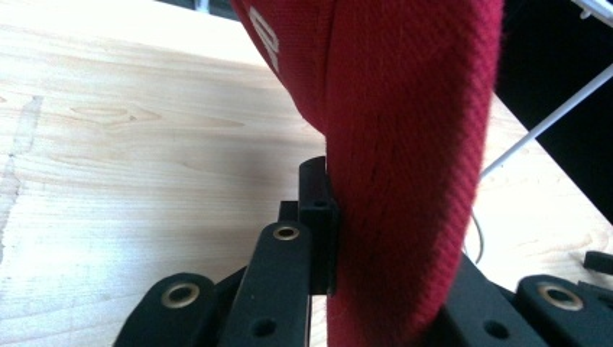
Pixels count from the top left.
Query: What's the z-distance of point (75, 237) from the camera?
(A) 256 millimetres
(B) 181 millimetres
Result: B
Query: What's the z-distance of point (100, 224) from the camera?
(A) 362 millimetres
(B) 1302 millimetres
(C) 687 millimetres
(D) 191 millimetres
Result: D
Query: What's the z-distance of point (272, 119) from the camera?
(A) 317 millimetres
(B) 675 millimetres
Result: A
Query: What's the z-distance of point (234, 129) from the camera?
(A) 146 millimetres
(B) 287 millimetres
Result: B
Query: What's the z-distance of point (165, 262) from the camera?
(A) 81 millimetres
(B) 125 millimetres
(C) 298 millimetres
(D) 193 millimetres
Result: D
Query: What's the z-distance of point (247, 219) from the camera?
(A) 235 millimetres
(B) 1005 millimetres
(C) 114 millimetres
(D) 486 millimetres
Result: A
